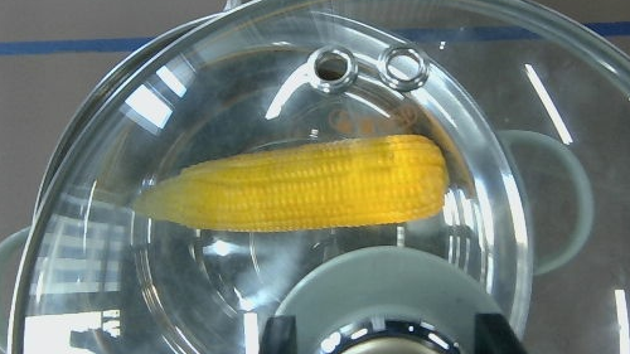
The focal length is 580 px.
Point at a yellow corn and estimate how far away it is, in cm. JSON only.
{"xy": [383, 179], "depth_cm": 26.2}
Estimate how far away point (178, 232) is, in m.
0.241
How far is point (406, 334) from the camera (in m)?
0.137
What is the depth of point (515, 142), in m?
0.270
